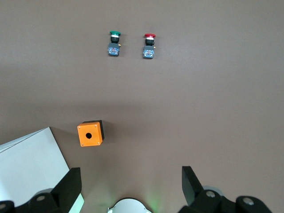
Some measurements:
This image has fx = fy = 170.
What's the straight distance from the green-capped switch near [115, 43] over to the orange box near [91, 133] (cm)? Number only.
32.3
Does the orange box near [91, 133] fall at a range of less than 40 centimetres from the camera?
No.
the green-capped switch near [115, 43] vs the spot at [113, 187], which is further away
spot at [113, 187]
